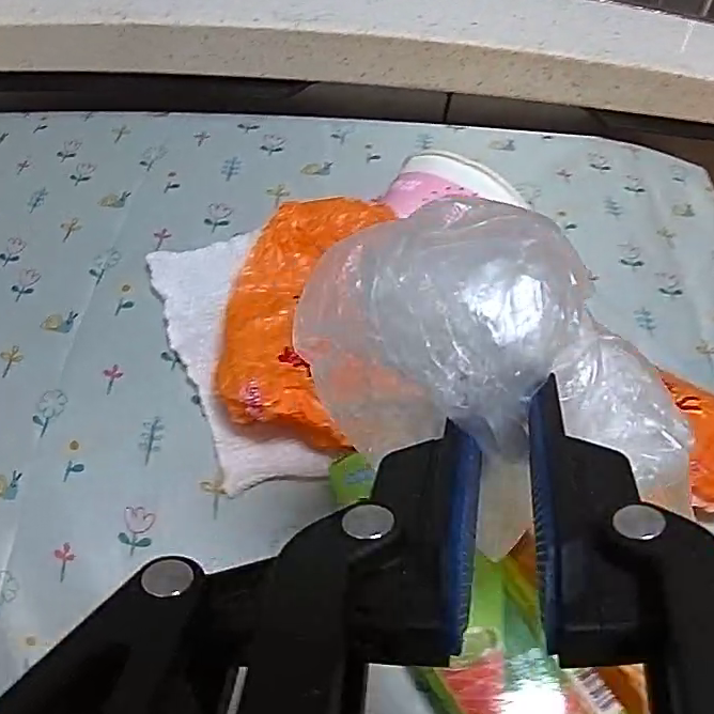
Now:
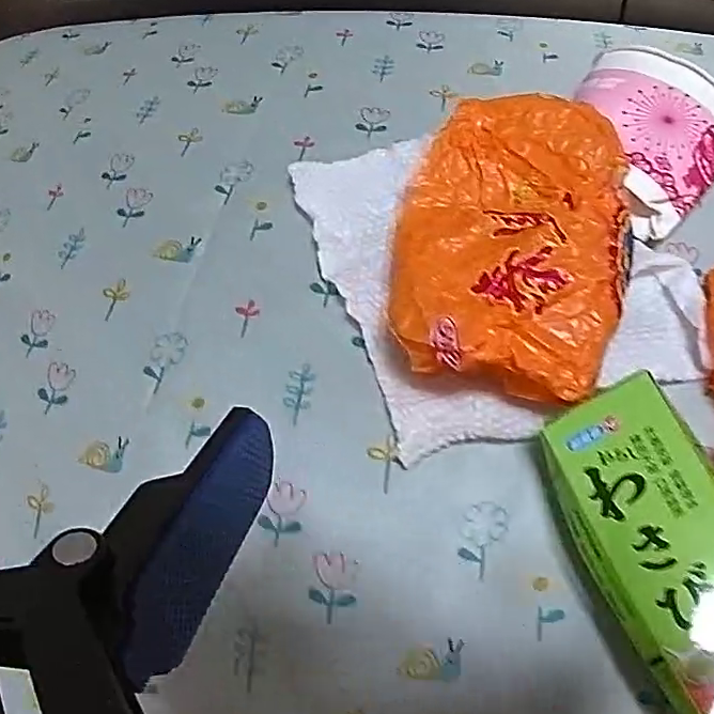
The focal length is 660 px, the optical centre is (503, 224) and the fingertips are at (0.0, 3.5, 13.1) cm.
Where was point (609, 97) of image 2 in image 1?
[408, 198]
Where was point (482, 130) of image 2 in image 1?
[297, 229]
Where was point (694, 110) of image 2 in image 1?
[480, 207]
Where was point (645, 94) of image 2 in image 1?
[438, 195]
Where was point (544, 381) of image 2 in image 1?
[329, 430]
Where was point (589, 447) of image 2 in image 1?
[363, 483]
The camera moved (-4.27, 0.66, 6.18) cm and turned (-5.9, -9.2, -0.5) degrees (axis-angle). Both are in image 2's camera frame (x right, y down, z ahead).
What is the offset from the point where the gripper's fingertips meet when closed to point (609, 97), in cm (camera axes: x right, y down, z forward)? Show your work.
Same point in image 1: (408, 198)
Lens distortion: small
Without the rotation = (408, 198) rotated by (5.9, 9.2, 0.5) degrees = (515, 130)
Disparity in x = 515 - 609 = -94 px
Pixels from centre = 515 - 503 = 12 px
Depth = (focal length × move right - pixels from centre × move ahead) / disparity = (660 × (-4.27) - 12 × 6.18) / (-94) = (-2818.2 - 74.16) / (-94) = -2892.36 / (-94) = 30.8 cm
Right of the camera = (x - centre x) × depth / focal length = (609 - 503) × 30.8 / 660 = 4.9 cm
Down from the camera = (y - centre y) × depth / focal length = (97 - 224) × 30.8 / 660 = -5.9 cm
From the fingertips = (right, down, depth) - fingertips = (4.9, -5.9, 30.8) - (0.0, 3.5, 13.1) = (4.9, -9.4, 17.7) cm
Between the fingers? no
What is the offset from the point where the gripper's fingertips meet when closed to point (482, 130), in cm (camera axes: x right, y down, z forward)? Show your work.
Same point in image 1: (297, 229)
Lens distortion: too large to triangulate
Estimated depth ≈ 27.3 cm
Right of the camera = (x - centre x) × depth / focal length = (482 - 503) × 27.3 / 660 = -0.9 cm
Down from the camera = (y - centre y) × depth / focal length = (130 - 224) × 27.3 / 660 = -3.9 cm
From the fingertips = (right, down, depth) - fingertips = (-0.9, -3.9, 27.3) - (0.0, 3.5, 13.1) = (-0.9, -7.4, 14.2) cm
Between the fingers? no
